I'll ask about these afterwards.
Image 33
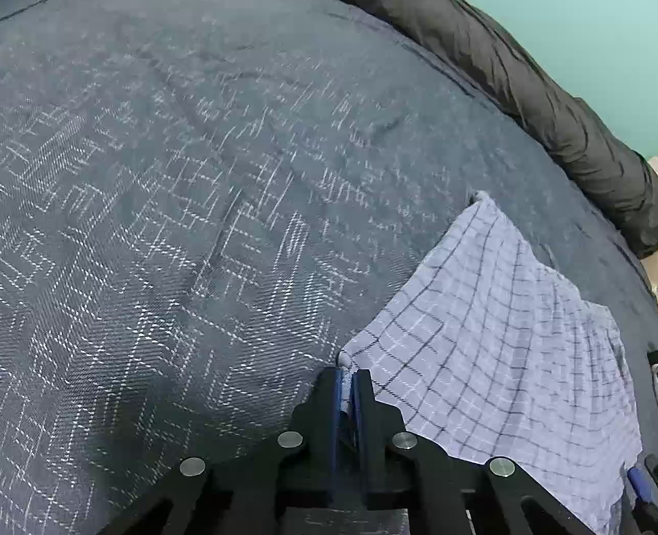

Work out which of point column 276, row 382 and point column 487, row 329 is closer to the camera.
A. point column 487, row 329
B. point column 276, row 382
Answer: B. point column 276, row 382
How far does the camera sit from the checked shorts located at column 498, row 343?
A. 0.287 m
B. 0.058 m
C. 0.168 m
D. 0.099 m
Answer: C. 0.168 m
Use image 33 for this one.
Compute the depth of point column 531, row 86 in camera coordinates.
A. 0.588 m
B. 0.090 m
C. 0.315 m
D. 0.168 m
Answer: A. 0.588 m
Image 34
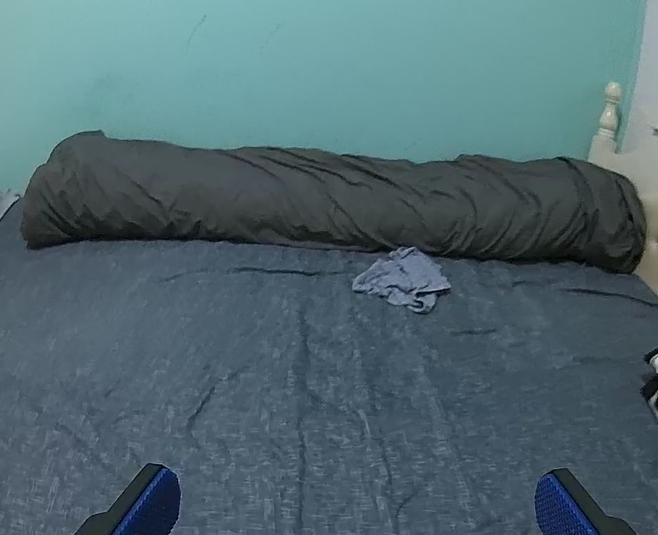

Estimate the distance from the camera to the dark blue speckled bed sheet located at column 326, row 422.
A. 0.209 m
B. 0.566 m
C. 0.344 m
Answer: B. 0.566 m
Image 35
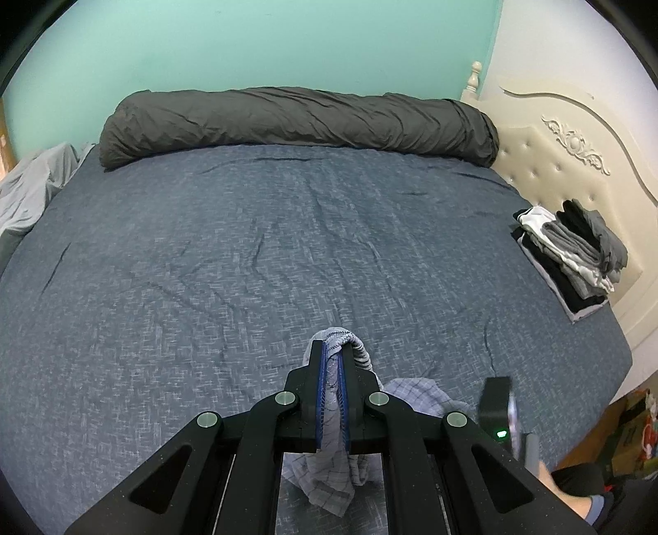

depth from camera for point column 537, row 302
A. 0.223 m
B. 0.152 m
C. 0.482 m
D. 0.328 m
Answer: C. 0.482 m
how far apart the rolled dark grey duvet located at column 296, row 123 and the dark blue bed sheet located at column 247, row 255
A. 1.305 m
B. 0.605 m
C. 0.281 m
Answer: B. 0.605 m
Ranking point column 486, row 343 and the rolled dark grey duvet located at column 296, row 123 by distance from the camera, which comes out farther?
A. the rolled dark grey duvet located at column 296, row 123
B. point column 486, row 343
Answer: A. the rolled dark grey duvet located at column 296, row 123
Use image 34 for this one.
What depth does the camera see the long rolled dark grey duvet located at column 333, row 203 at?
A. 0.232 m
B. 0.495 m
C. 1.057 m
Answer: C. 1.057 m
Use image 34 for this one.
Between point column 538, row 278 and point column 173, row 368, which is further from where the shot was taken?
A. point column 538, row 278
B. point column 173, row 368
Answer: A. point column 538, row 278
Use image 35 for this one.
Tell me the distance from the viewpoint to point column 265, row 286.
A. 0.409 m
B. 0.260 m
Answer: A. 0.409 m
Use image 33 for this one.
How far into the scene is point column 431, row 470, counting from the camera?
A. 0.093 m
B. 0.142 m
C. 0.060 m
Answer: C. 0.060 m
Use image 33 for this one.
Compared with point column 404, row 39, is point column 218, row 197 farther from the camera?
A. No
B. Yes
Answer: A. No
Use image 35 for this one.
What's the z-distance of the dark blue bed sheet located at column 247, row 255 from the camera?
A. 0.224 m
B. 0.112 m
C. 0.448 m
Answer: C. 0.448 m
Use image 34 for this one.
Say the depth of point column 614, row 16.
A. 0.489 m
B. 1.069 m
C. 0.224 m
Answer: B. 1.069 m
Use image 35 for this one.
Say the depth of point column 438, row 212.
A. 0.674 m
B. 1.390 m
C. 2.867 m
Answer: A. 0.674 m
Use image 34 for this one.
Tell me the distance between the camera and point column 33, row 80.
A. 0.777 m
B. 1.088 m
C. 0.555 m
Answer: B. 1.088 m
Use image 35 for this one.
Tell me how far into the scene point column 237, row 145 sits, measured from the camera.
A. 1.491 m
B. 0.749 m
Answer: B. 0.749 m
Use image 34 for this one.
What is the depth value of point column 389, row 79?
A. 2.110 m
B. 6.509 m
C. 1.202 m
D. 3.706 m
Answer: C. 1.202 m
